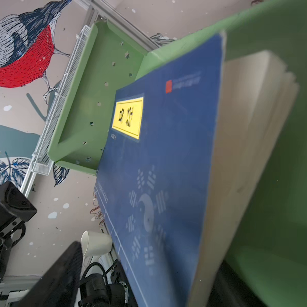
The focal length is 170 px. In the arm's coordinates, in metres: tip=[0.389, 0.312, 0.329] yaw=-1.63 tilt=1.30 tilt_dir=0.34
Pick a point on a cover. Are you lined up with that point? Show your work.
Cover: pixel (161, 159)
Going straight down, the gripper lands at: (153, 251)
Gap right in the image ≈ 0.021 m
Gap up in the image ≈ 0.043 m
Image right, in the arm's axes = (cos(yaw), sin(yaw)) = (cos(-1.63), sin(-1.63)) = (-0.059, -0.998)
Image up, in the arm's axes = (-sin(yaw), cos(yaw)) = (0.998, -0.059)
Move = gap right · image right + gap up · image up = 0.021 · (-0.059, -0.998) + 0.043 · (0.998, -0.059) = (0.042, -0.023) m
Goal = tip + move = (0.389, 0.312) + (0.042, -0.023) = (0.431, 0.289) m
Distance to move = √(0.042² + (-0.023)²) = 0.048 m
Lined up (within 0.02 m)? 0.048 ≥ 0.02, so no
